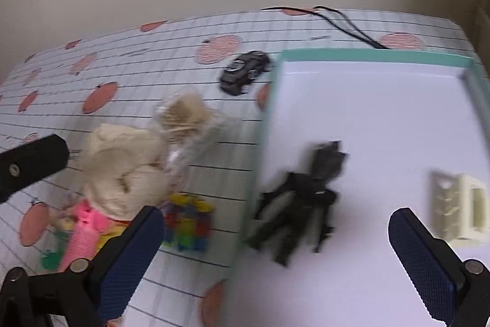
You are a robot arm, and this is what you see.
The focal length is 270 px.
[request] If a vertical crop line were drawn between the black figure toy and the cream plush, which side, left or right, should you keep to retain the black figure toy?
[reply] right
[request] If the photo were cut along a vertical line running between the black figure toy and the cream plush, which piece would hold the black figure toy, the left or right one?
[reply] right
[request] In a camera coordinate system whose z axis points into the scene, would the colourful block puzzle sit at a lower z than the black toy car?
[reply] yes
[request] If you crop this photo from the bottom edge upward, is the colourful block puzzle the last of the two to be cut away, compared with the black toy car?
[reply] no
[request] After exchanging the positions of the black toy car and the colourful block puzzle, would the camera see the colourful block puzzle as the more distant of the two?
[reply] yes
